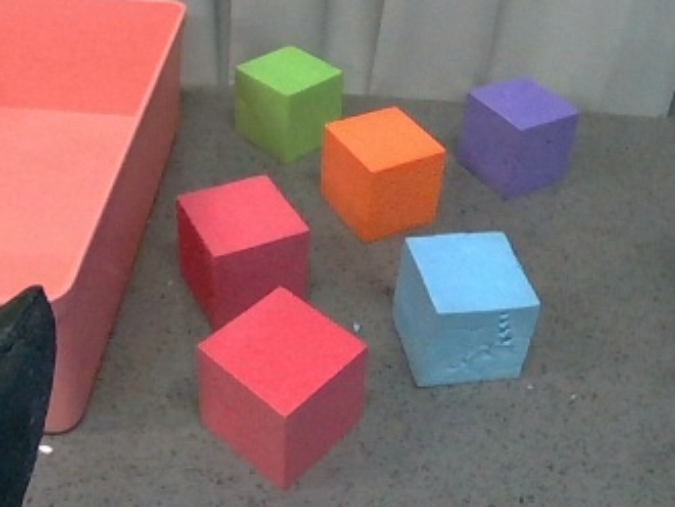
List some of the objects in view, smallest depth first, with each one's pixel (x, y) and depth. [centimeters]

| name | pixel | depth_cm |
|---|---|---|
| red cube | [281, 383] | 37.3 |
| light blue cube | [465, 309] | 41.9 |
| red cube | [240, 242] | 45.3 |
| orange cube | [381, 172] | 52.3 |
| purple cube | [518, 135] | 57.8 |
| green cube | [285, 99] | 59.9 |

